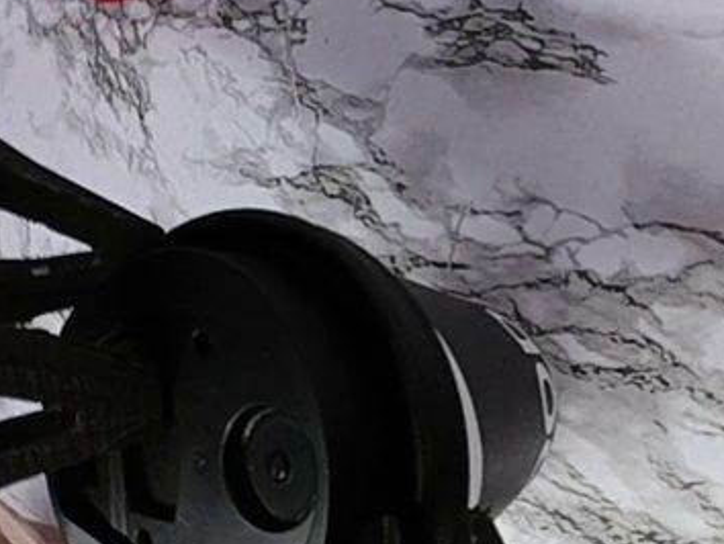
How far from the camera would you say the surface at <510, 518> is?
20.7 centimetres

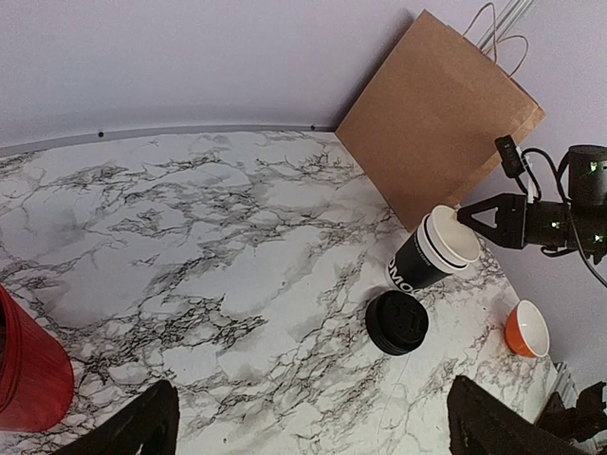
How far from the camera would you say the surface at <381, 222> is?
54.2 centimetres

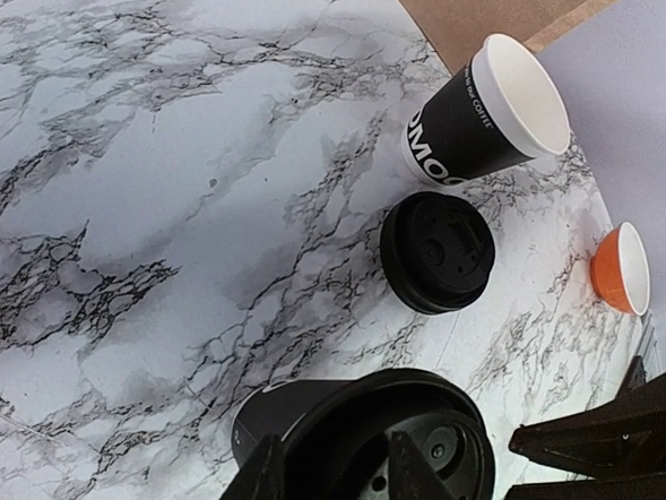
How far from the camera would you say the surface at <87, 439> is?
15.4 centimetres

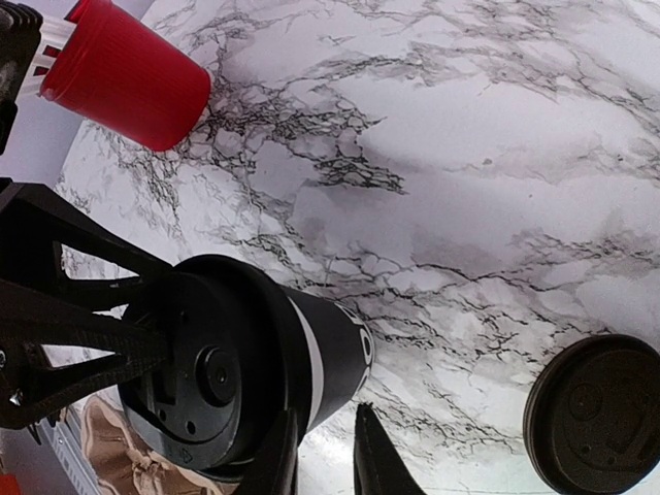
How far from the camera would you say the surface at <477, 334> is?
18.1 centimetres

